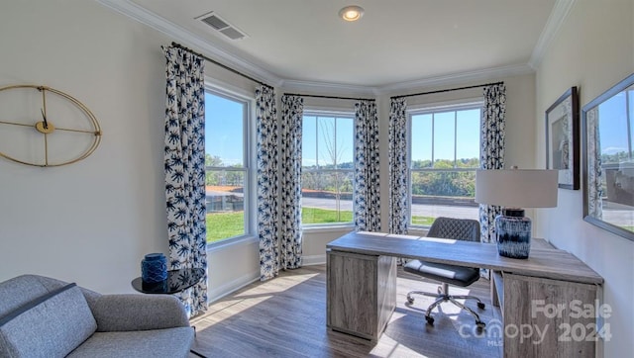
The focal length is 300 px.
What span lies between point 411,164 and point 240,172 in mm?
2506

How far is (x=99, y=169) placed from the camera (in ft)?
7.37

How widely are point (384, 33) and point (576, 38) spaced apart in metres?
1.43

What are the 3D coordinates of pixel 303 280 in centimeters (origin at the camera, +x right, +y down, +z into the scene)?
(-17, 131, 388)

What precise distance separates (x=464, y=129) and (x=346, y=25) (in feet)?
8.05

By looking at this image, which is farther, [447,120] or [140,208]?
[447,120]

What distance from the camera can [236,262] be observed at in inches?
143

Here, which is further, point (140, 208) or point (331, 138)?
point (331, 138)

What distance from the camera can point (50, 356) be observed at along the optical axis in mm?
1404

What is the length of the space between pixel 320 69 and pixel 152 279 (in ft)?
9.69

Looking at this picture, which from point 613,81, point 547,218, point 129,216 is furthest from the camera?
point 547,218

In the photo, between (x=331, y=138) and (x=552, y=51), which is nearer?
(x=552, y=51)

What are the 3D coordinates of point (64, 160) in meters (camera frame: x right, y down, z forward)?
(-1.72, -0.12, 2.04)

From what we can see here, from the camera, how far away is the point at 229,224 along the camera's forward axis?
3666mm

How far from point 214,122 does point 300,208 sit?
1692 mm

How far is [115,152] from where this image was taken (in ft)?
7.73

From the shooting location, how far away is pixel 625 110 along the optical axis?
4.53ft

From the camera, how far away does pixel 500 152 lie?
12.4 feet

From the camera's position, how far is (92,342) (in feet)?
5.32

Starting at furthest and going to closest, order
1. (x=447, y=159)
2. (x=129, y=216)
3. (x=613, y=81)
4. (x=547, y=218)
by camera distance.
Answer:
(x=447, y=159)
(x=547, y=218)
(x=129, y=216)
(x=613, y=81)

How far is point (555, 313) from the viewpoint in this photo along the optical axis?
180 centimetres

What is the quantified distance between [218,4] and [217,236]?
7.77ft

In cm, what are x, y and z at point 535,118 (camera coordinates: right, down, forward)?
(266, -74, 365)
